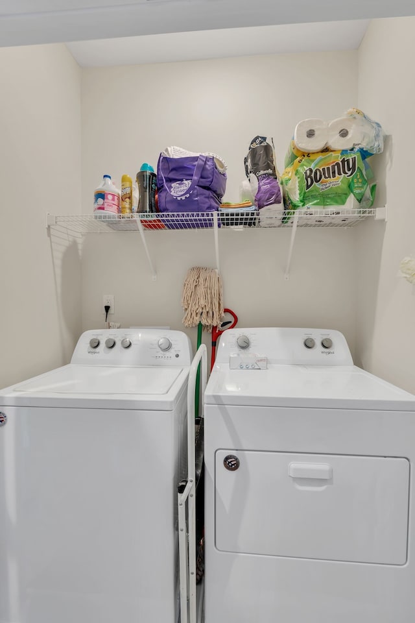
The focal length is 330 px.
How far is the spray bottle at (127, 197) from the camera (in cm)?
176.0
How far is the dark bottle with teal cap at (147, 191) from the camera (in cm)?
171.8
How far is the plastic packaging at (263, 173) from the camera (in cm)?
163.4
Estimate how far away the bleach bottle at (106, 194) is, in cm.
173.0
